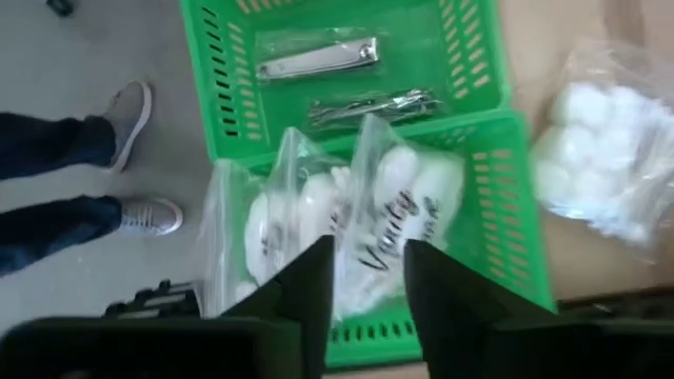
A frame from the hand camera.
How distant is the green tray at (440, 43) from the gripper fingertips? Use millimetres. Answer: 158 millimeters away.
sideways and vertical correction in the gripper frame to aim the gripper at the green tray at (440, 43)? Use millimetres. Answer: It's 53 millimeters right and 67 millimeters up.
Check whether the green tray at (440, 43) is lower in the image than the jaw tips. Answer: No.
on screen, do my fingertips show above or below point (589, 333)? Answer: In the image, the fingertips are above point (589, 333).
